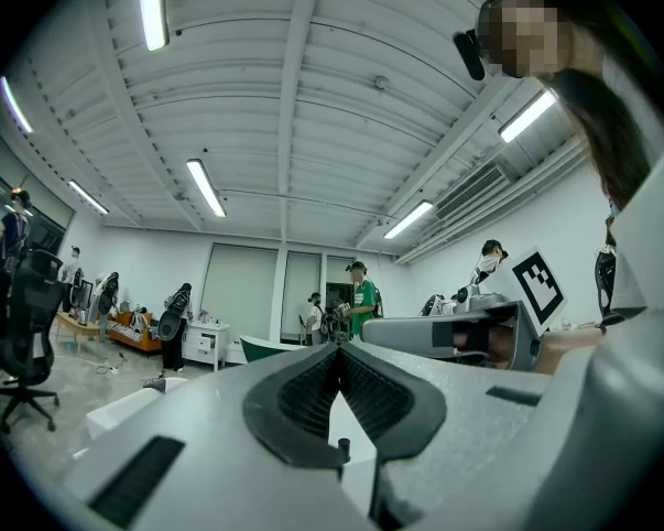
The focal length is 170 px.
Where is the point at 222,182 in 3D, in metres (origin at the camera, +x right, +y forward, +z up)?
(-1.729, 2.194, 1.308)

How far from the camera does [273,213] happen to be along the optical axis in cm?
304.8

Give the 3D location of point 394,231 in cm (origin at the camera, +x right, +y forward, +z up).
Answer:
(116.5, 293.1, 62.4)

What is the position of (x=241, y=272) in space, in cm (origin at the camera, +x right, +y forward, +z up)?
(-203.6, 349.3, -16.6)

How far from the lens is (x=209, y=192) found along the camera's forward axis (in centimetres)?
189.8

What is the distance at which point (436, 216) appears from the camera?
2598 mm

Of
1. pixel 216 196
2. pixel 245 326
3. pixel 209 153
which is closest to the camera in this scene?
pixel 209 153

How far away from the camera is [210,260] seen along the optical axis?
11.040 feet

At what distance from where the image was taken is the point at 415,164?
187.1cm

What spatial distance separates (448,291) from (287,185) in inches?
146.79

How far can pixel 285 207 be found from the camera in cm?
264.9

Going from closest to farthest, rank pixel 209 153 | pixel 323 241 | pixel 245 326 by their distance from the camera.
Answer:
pixel 209 153
pixel 245 326
pixel 323 241

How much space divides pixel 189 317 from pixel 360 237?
381.3 cm

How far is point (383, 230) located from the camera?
3.508m

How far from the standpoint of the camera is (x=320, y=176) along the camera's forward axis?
2.200m

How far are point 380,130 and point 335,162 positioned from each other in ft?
2.283

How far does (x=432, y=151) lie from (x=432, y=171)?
250mm

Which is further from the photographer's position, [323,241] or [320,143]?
[323,241]

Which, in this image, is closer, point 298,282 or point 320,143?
point 320,143

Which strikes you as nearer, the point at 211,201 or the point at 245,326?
the point at 211,201

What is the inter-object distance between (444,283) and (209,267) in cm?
530.8

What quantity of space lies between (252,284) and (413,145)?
380.1cm

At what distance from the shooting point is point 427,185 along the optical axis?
2.186 metres
